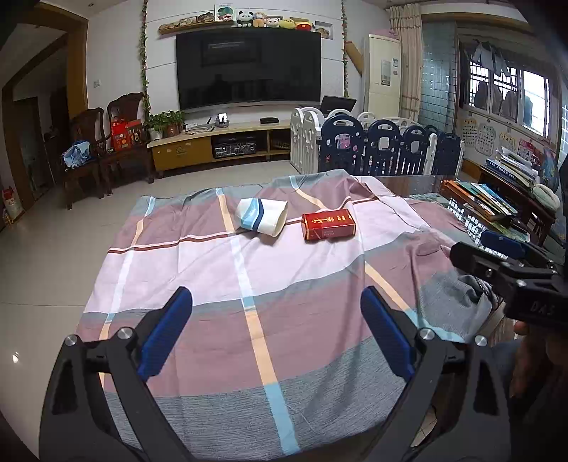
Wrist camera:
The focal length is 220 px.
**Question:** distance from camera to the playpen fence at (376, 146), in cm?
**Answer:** approx. 149 cm

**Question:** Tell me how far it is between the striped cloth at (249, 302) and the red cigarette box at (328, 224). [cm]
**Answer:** approx. 19 cm

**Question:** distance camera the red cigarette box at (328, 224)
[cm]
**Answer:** approx. 37 cm

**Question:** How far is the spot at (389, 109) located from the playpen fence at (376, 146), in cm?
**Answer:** approx. 128 cm

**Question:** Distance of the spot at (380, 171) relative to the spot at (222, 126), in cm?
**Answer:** approx. 164 cm

